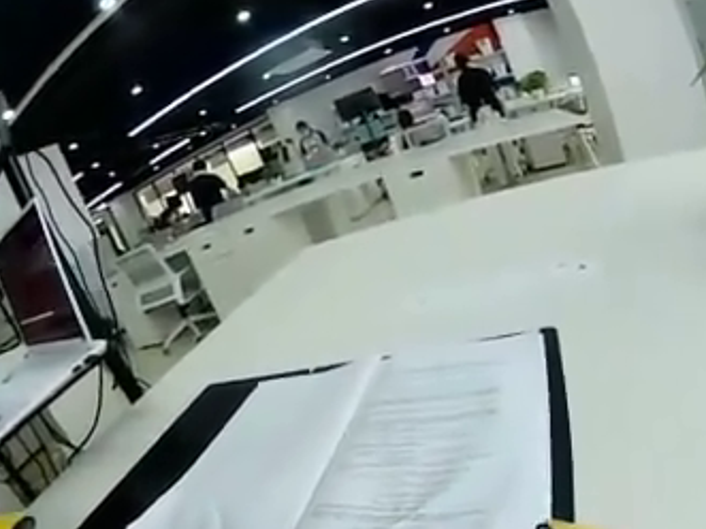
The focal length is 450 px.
**Is it point (468,246) or point (331,3) that's farther from the camera?
a: point (468,246)
b: point (331,3)**
b: point (331,3)

**Is it point (254,323) or point (18,470) that's farther from the camera?
a: point (254,323)
b: point (18,470)**
b: point (18,470)

**Is it point (374,421) or point (1,218) that's farther from the camera?
a: point (374,421)
b: point (1,218)**
b: point (1,218)

**If you stretched a string from point (521,152) straight to point (468,246), how long would it be?
a: 4.33 m
b: 14.98 m
c: 2.33 m
d: 8.06 m**
a: 4.33 m

**If you stretched a string from point (374,421) straight to point (18,470), how long would it be?
a: 0.91 m
b: 1.69 m**
b: 1.69 m

**What distance separates point (521,152) from the camera?
a: 9.56 m
b: 1.08 m
c: 4.62 m
d: 2.23 m**
c: 4.62 m

**How much distance lies between point (331,3) and point (254,323), point to point?
a: 4.96 m
b: 2.42 m**
a: 4.96 m

